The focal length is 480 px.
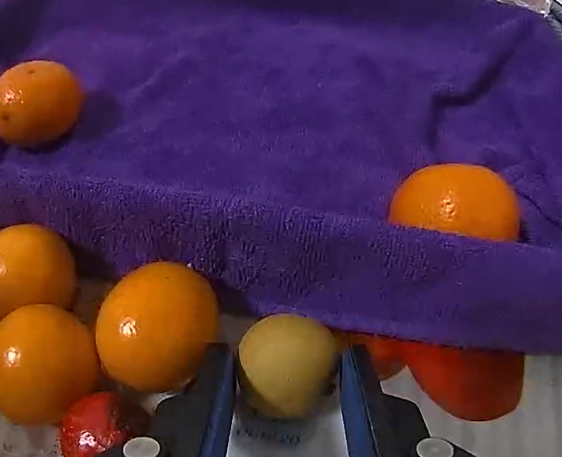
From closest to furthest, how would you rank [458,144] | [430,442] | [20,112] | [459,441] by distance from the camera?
[430,442], [459,441], [20,112], [458,144]

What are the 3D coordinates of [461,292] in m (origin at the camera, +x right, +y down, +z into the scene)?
(0.049, 0.017, 0.124)

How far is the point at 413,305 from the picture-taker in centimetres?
12.9

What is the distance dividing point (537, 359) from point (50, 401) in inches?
5.67

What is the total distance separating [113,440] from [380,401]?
0.060m

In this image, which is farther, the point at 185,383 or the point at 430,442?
the point at 185,383

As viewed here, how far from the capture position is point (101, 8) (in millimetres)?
271

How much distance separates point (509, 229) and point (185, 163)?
120 millimetres

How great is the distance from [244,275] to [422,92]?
0.456 ft

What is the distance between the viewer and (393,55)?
243 millimetres

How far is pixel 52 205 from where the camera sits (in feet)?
0.429

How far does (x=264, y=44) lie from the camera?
9.93 inches

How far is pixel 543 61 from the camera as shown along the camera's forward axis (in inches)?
8.63

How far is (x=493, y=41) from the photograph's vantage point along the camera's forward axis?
23.7 cm

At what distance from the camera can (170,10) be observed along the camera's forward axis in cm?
27.3

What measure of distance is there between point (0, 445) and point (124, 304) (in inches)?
2.36

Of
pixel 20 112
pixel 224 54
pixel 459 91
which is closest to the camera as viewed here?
pixel 20 112

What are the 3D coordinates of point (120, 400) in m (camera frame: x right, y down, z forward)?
(-0.039, 0.041, 0.107)

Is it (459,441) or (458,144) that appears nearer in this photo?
(459,441)

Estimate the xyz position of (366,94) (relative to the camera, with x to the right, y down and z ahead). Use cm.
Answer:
(4.0, -6.3, 21.8)

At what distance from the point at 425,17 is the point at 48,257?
0.240 m

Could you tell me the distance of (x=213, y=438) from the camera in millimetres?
83

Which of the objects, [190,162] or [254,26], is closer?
[190,162]
